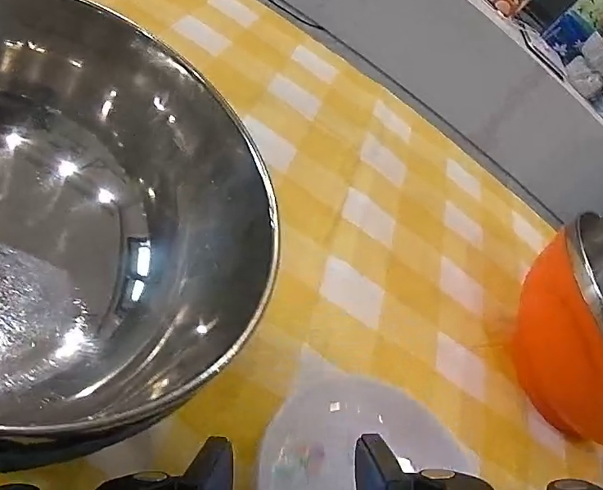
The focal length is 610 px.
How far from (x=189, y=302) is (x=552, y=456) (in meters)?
0.21

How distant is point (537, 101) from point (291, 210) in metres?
1.40

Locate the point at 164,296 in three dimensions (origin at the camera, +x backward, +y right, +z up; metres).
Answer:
(-0.148, -0.034, -0.012)

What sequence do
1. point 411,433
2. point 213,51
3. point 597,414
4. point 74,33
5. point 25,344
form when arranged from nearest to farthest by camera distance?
point 25,344 → point 74,33 → point 411,433 → point 597,414 → point 213,51

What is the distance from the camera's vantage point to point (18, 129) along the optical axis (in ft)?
0.52

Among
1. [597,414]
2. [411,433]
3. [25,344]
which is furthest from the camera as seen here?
[597,414]

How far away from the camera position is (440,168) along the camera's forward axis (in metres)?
0.38

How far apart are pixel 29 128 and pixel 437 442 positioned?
0.16 m

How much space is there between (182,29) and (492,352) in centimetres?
23.0

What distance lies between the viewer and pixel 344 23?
1468 millimetres

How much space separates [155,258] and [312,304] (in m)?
0.09

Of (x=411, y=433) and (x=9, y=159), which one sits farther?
(x=411, y=433)

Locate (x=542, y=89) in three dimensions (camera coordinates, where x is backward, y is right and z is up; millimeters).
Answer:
(-1450, 611, 407)

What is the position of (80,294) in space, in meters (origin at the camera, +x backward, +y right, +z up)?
(-0.149, -0.056, -0.012)

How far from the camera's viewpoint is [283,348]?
213mm

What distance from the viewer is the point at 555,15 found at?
155.7 cm

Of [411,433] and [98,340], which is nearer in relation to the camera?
[98,340]

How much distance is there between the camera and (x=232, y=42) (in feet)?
1.08

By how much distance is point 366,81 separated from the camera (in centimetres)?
40.0

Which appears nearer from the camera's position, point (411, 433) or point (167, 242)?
point (167, 242)

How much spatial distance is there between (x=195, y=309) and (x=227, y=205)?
0.091 feet

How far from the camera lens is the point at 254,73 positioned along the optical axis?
0.32 m

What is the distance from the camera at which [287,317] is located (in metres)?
0.22
